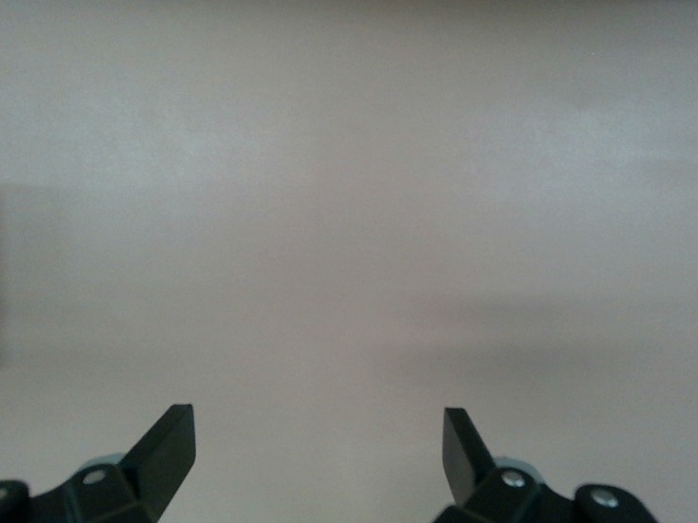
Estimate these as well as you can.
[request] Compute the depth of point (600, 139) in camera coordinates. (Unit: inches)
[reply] around 22.7 inches
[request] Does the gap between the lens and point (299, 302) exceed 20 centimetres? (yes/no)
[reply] yes
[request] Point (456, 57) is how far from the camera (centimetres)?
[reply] around 55.9 centimetres
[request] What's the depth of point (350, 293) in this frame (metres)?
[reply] around 0.594 metres
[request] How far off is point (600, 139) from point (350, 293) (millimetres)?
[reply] around 405 millimetres
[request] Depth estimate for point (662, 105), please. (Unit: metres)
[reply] around 0.574 metres
